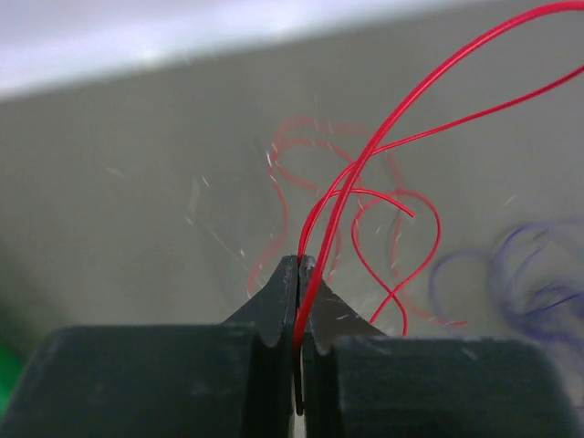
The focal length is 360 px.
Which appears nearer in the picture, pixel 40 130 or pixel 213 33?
pixel 40 130

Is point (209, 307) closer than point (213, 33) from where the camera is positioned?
Yes

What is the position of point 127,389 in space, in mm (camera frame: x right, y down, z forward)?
(-15, 15, 31)

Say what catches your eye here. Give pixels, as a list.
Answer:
- red cable (358, 165)

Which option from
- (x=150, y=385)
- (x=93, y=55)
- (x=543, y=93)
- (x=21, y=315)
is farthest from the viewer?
(x=543, y=93)

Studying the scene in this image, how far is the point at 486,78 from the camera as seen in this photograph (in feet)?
1.167

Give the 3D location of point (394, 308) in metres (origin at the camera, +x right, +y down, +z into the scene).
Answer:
(0.087, 0.079, 0.315)

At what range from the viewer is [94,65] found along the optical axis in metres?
0.304

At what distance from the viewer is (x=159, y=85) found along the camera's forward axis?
1.014ft

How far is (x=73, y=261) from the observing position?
0.284m

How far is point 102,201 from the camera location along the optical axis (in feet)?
0.958

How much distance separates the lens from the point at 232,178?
12.13 inches

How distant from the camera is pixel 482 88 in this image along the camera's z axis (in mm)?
353

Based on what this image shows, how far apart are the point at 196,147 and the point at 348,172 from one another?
13.2 cm

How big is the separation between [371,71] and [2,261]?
35.5 cm

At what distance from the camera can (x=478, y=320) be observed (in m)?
0.325

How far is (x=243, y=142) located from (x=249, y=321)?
25.1cm

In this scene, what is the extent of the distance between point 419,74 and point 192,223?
0.842ft
